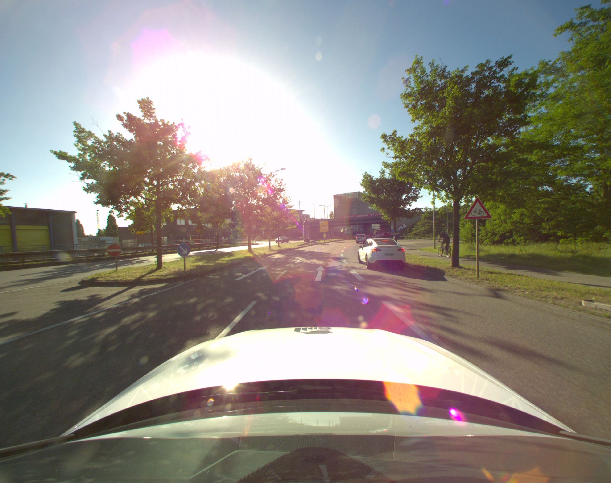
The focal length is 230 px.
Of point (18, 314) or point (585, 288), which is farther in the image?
point (585, 288)

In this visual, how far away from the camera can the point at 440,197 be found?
10.8 metres

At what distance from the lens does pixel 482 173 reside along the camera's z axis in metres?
8.49

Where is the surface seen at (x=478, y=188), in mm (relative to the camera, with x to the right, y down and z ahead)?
(6626, -1992, 8989)

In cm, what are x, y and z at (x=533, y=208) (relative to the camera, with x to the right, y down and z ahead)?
(1496, -209, 1529)

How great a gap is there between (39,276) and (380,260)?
51.3ft

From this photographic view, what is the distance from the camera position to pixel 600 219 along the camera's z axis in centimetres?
1245

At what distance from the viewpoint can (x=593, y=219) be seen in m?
12.6

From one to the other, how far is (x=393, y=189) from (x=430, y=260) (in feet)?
22.5

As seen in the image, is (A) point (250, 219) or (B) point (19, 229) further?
(B) point (19, 229)

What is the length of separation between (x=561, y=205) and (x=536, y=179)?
12.6 ft

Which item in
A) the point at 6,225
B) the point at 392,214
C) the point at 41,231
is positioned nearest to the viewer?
the point at 392,214

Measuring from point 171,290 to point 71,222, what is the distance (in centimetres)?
3430

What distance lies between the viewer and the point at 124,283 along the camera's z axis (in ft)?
26.4

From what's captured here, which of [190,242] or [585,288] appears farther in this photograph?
[190,242]

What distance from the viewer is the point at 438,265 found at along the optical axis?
1128cm

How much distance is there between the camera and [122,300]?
6.01m

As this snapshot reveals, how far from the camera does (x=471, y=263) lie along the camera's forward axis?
12.0m

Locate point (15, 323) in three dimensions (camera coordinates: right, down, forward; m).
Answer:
(-5.60, 1.57, 4.36)

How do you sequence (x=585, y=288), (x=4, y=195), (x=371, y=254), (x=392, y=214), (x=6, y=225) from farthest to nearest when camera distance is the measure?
(x=6, y=225) → (x=392, y=214) → (x=4, y=195) → (x=371, y=254) → (x=585, y=288)

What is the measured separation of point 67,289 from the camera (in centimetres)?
785

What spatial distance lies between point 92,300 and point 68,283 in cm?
452

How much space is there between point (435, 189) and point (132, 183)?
12.6m
